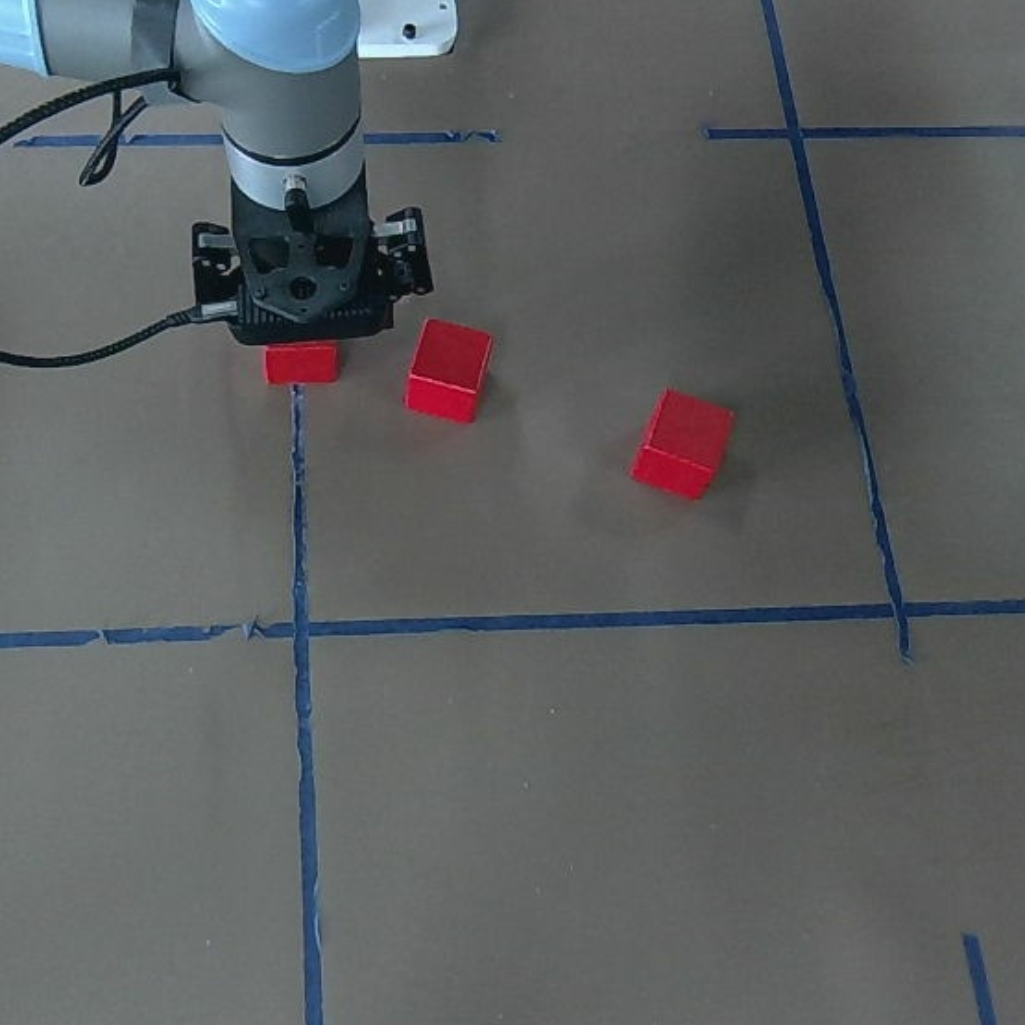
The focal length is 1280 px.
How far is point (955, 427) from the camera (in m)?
0.920
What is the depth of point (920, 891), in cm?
78.2
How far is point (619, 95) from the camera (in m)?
1.023
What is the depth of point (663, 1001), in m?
0.751
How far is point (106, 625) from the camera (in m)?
0.832
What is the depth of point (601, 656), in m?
0.838
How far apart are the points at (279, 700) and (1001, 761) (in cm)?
46.4
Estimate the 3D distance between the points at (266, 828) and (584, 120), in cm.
59.6
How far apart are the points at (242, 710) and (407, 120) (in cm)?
48.5
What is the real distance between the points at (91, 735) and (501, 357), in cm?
38.4
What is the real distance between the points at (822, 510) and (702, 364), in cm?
13.4
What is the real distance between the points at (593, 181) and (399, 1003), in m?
0.613
